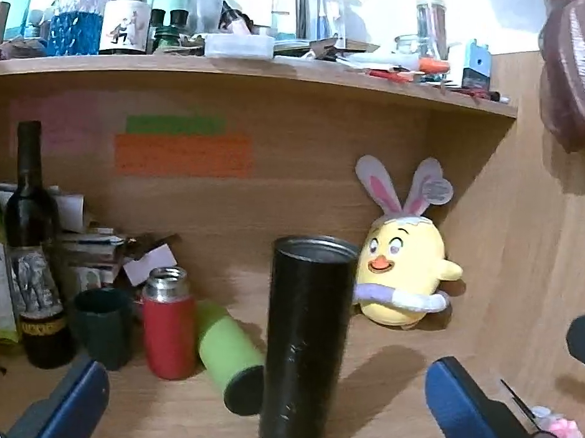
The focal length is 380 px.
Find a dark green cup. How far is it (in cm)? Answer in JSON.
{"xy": [99, 328], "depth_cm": 39.7}
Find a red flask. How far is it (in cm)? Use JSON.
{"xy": [169, 303], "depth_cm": 39.5}
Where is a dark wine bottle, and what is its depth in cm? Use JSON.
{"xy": [30, 211], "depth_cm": 35.8}
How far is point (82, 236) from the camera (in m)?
0.460
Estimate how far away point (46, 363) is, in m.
0.403
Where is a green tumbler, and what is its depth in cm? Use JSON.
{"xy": [235, 365], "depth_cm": 37.4}
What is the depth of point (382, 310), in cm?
55.4
